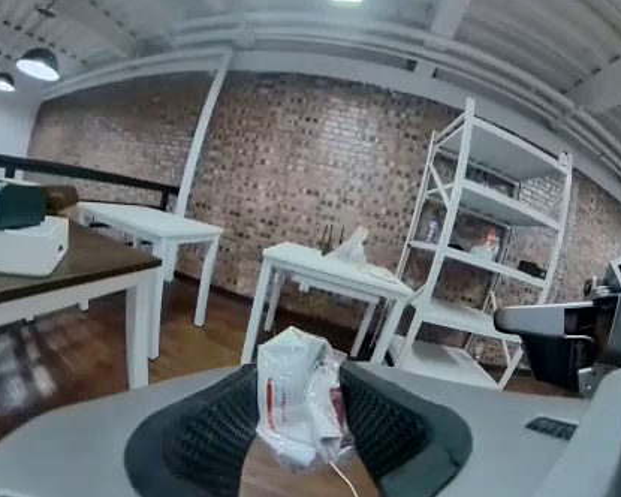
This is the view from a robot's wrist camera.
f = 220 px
| farther from viewpoint the spot at pixel [121, 348] vs the spot at pixel [129, 96] | the spot at pixel [129, 96] |
| sensor-to-spot at pixel [467, 144] distance | 1.14 meters |
| measured depth of the spot at pixel [190, 175] | 1.96 meters |
| the spot at pixel [180, 219] depth | 1.41 meters |
| camera-to-spot at pixel [289, 213] distance | 2.00 meters |
| estimated depth of the spot at pixel [130, 192] | 2.24 meters |
| d(the spot at pixel [190, 175], the spot at pixel [289, 213]) | 1.03 meters |
